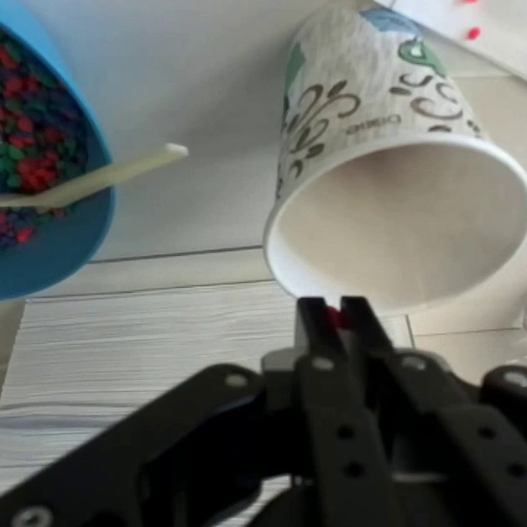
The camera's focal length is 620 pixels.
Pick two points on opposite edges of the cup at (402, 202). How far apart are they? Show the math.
Real span ≈ 10.4 cm
Opposite edges: (387, 314), (424, 41)
Span in the image = √((424 − 387)² + (314 − 41)²) = 275 px
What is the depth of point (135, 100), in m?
0.296
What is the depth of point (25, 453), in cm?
32.2
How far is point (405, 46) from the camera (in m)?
0.224
